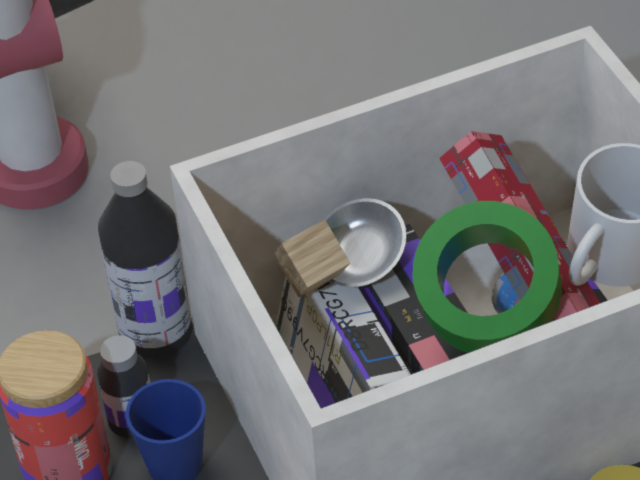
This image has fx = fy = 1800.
Checking: how far is the bowl at column 367, row 239 from my camera right now?
A) 5.2 ft
B) 9.4 ft
A) 5.2 ft

Give the depth of the surface at column 168, row 191 relative to the camera.
A) 5.9 ft
B) 3.2 ft
A) 5.9 ft

So how far is the cube at column 311, row 258 from the surface at column 168, row 191?
A) 0.7 ft
B) 0.5 ft
C) 1.1 ft
C) 1.1 ft

